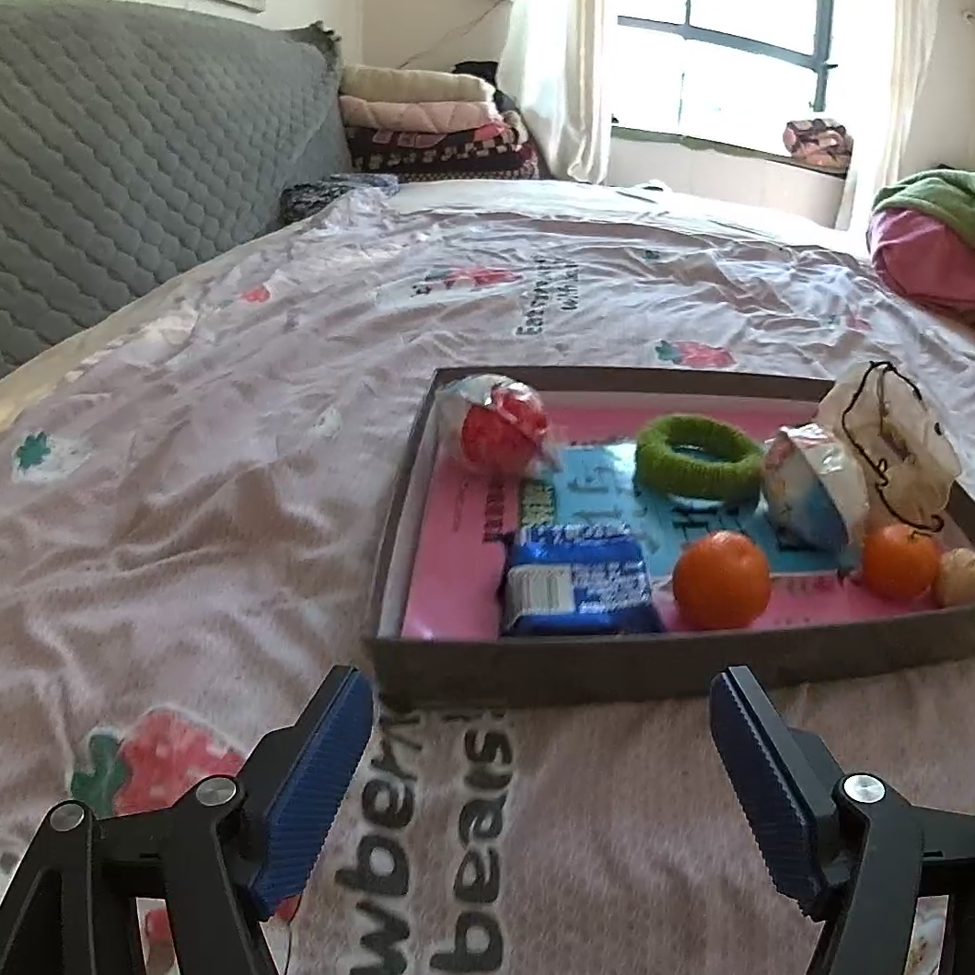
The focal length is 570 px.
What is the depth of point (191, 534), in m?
0.25
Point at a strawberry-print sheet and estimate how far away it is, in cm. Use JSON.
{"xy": [118, 573], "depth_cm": 22.3}
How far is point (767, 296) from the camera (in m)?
0.61
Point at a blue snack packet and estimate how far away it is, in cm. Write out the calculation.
Position in the image: (573, 581)
Opposite edges: (502, 580), (648, 578)
Size in the image = √((648 - 502)² + (580 - 578)²) = 146 px
Real size ≈ 5.4 cm
Distance from the camera = focal length · real size / size in the image = 570 · 5.4 / 146 = 21.1 cm
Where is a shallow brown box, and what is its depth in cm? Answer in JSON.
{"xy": [511, 672], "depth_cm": 18.4}
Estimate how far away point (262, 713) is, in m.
0.17
